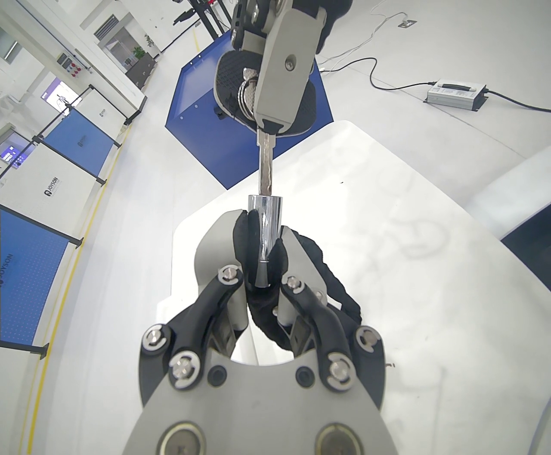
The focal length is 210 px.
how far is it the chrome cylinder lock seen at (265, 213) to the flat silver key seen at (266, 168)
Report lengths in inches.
approximately 1.0 inches
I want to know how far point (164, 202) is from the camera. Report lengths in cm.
approximately 215.2 centimetres
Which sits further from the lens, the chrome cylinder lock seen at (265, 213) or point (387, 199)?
point (387, 199)
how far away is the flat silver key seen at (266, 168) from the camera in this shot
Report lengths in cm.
approximately 11.3 centimetres
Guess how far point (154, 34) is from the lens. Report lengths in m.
approximately 5.047 metres
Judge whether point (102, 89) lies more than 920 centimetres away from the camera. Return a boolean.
false
